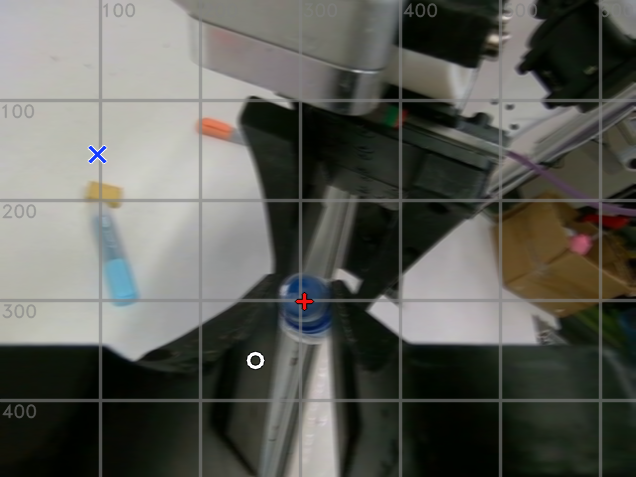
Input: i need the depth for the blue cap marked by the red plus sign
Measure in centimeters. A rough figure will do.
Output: 14 cm
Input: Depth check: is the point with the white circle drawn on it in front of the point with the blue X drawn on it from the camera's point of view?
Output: Yes
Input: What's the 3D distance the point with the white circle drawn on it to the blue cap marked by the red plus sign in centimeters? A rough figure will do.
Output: 5 cm
